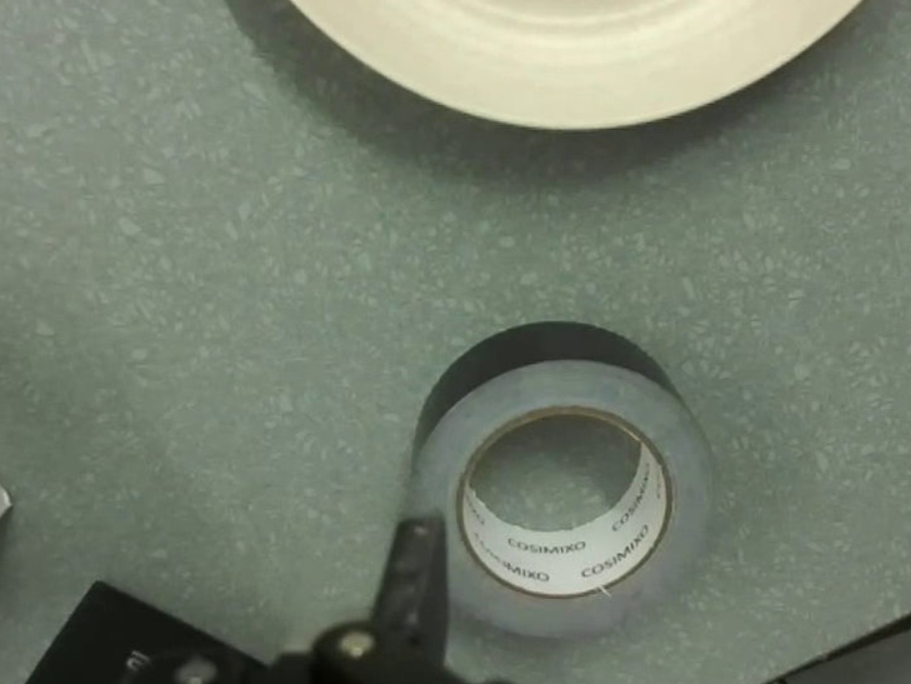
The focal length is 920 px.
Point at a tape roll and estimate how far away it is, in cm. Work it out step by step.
Position in the image: (550, 583)
Opposite edges: (487, 338), (627, 614)
Apparent size = √((627 - 487)² + (614 - 338)²) = 309 px
Physical size ≈ 12.2 cm
Depth = focal length · physical size / apparent size = 920 · 12.2 / 309 = 36.3 cm
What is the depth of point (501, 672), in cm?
43.6
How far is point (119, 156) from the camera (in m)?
0.336
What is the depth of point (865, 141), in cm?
34.5
